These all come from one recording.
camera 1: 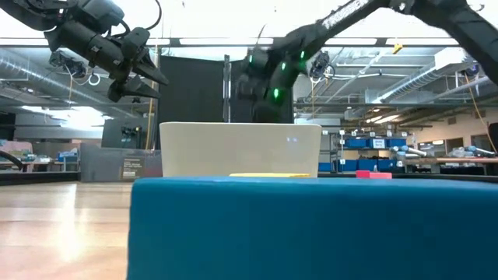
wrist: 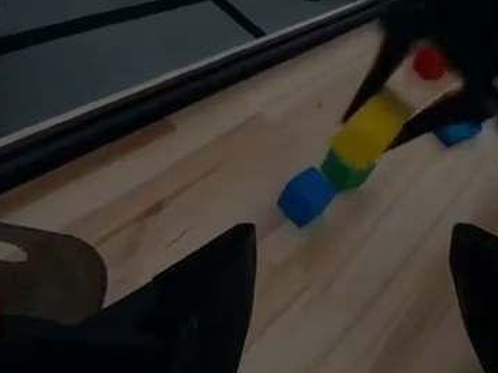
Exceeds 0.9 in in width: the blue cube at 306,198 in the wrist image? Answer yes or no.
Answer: Yes.
